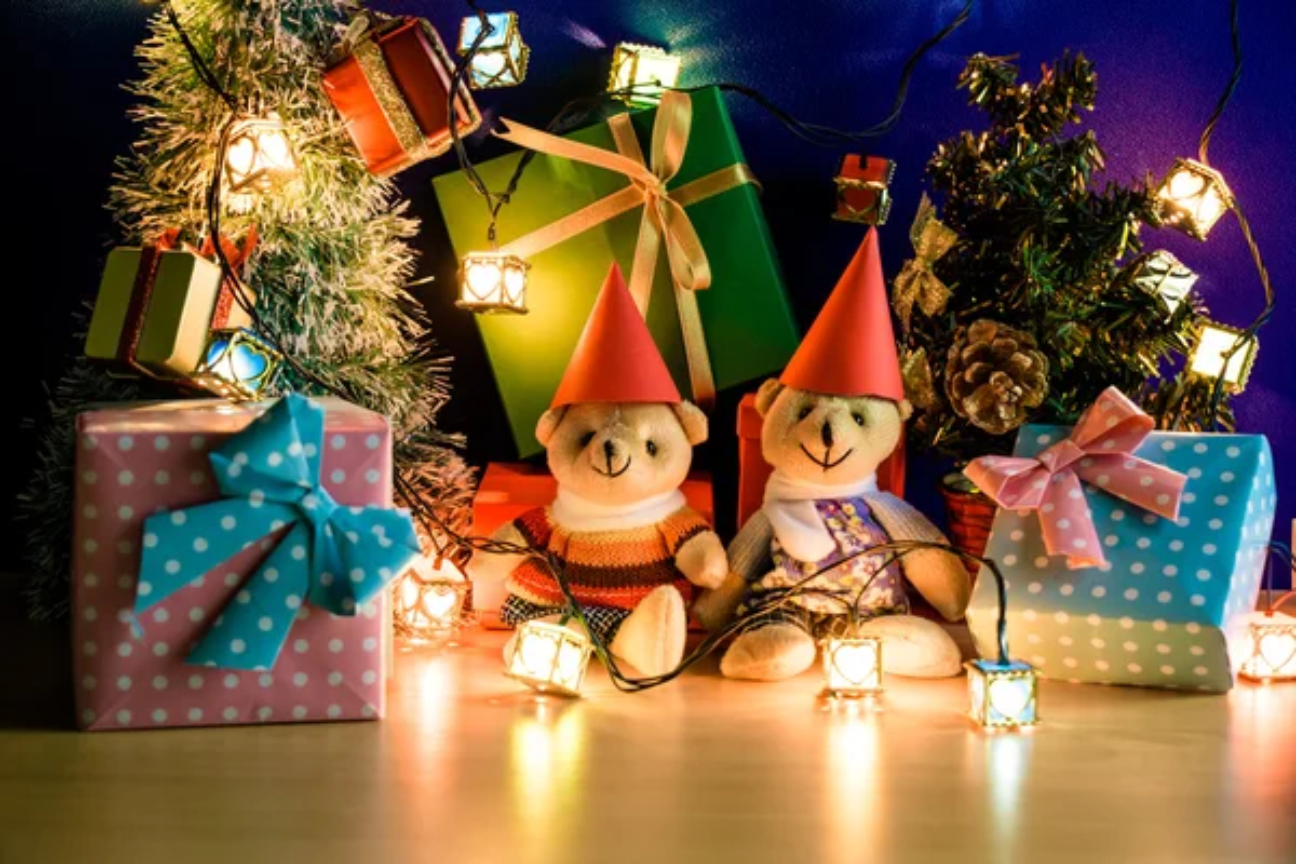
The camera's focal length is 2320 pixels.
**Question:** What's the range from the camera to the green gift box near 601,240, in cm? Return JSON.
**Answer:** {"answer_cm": 100.4}

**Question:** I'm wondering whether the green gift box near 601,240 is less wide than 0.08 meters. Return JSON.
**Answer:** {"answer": false}

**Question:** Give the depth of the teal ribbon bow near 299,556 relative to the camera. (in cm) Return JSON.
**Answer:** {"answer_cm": 81.7}

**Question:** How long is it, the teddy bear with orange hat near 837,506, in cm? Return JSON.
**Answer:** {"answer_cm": 18.0}

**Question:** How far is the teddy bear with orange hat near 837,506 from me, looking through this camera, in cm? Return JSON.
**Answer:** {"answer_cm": 93.8}

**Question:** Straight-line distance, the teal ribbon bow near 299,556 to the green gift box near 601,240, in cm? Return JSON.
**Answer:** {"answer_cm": 24.8}

